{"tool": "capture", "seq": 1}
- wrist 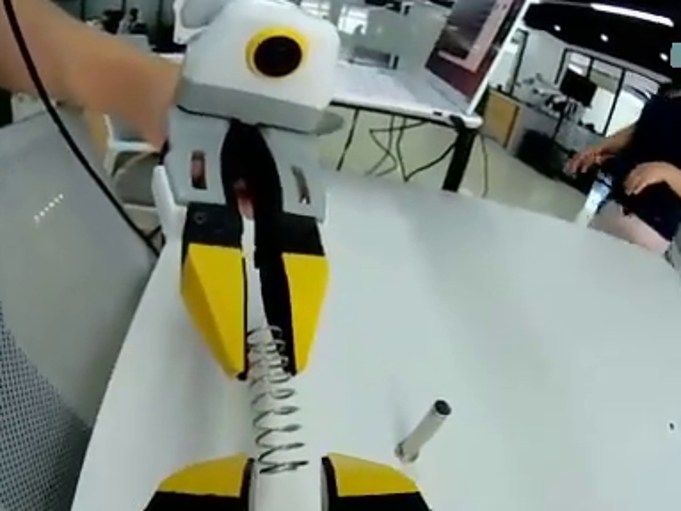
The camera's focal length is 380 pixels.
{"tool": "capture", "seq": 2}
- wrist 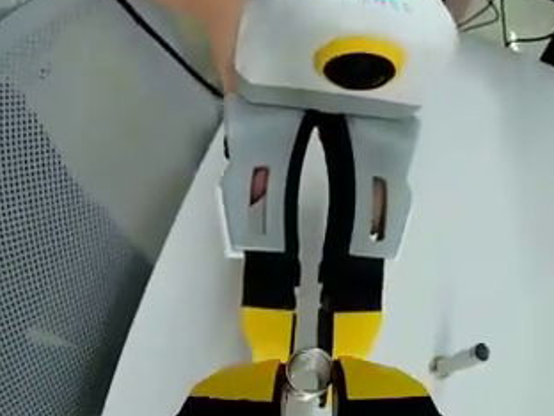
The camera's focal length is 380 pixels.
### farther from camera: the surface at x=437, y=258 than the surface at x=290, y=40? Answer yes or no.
Yes

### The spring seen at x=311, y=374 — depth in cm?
Approximately 12.0 cm

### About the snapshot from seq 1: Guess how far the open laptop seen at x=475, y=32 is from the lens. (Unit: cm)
Approximately 51.7 cm

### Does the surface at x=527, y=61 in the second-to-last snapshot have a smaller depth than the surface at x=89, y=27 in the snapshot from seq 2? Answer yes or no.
No

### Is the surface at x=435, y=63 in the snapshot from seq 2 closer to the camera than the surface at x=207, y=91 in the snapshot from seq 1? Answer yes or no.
Yes

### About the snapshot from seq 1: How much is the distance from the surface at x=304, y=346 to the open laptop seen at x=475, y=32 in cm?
Approximately 60.7 cm

